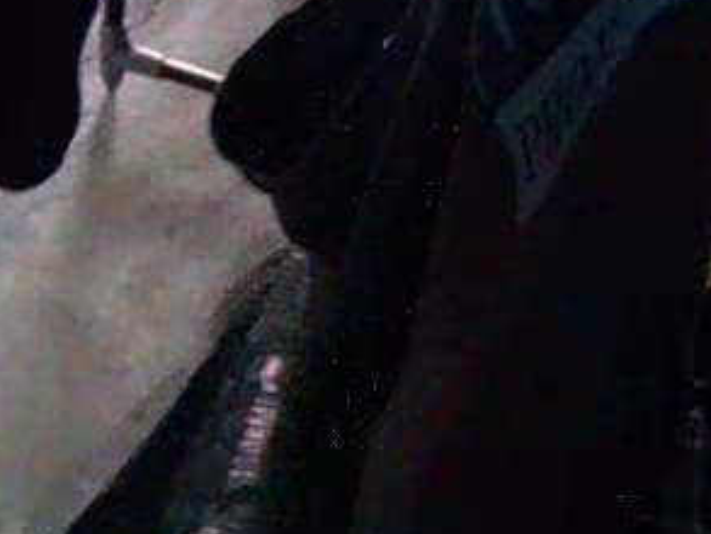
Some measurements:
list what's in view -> Dark fabric-like material with a lettered bluish strip, a dark greenish piece with a pinkish ridged strip, a thin metallic rod, black rounded shapes and a pale surface.
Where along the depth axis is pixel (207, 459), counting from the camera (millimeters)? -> 65 mm
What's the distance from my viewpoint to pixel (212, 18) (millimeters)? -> 992 mm
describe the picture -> A dim, blurry close-up of dark, cloth-like material filling the right side, with a pale surface on the left and a thin shiny rod near the top beside black rounded shapes.
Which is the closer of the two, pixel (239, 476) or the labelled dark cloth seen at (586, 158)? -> Pixel (239, 476)
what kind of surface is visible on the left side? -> Pale, greyish mottled surface
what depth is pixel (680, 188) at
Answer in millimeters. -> 87 mm
